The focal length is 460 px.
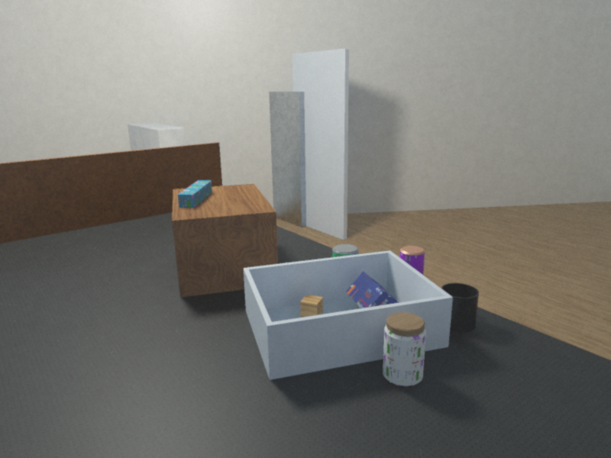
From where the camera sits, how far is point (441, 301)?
97.2 centimetres

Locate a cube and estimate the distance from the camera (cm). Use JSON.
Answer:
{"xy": [311, 306], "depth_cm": 112.3}

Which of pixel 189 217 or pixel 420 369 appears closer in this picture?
pixel 420 369

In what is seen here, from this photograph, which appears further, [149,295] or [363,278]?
[149,295]

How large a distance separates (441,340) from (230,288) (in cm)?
59.4

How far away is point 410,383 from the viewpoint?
0.875m

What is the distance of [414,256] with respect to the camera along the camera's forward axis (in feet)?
4.018

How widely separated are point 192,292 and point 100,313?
0.236 metres

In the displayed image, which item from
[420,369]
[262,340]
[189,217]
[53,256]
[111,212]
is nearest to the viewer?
[420,369]

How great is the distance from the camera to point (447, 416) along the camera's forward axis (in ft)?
2.635

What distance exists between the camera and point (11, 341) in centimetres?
106.3

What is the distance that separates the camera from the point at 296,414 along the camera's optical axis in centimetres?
81.5

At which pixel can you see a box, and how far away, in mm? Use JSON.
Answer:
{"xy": [369, 292], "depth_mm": 1095}

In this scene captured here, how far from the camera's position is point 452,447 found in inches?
28.92

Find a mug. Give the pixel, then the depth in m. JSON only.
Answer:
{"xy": [462, 306], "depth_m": 1.049}

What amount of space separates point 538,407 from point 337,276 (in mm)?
550

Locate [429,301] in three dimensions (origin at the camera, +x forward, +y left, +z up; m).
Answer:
(0.964, -0.259, -0.152)

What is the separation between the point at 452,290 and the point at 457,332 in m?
0.106

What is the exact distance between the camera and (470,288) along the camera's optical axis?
3.620ft

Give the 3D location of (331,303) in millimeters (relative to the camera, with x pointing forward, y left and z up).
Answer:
(1215, -69, -196)
